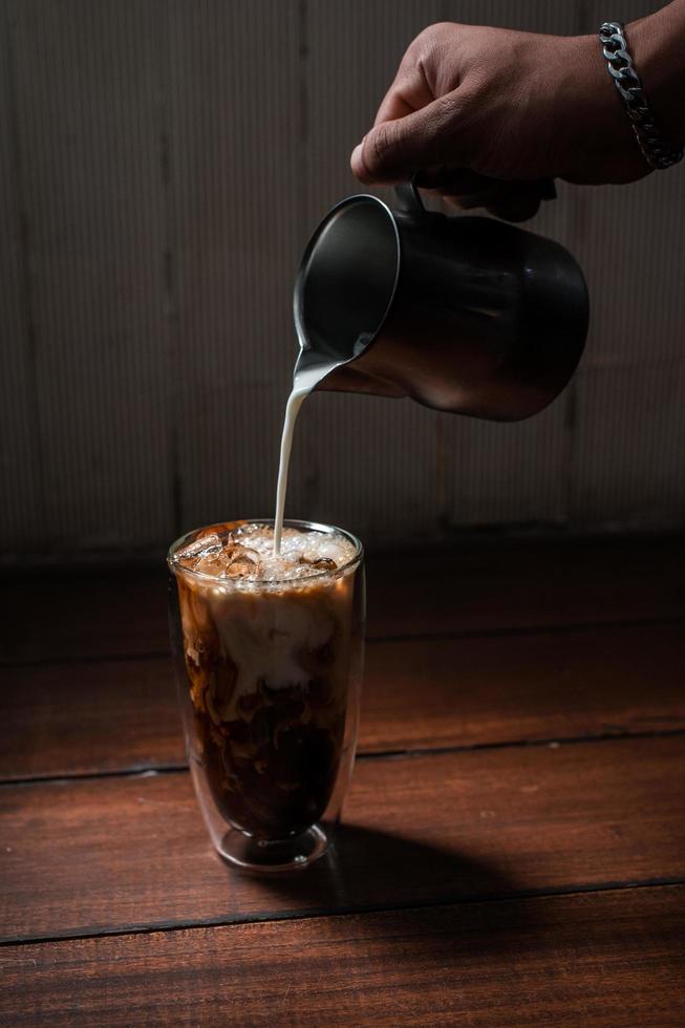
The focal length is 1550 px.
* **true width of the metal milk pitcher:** 7.7 cm
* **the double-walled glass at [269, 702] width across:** 7.2 cm
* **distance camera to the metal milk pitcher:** 61.2 cm
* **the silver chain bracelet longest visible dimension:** 6.2 cm
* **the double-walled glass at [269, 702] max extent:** 14.3 cm
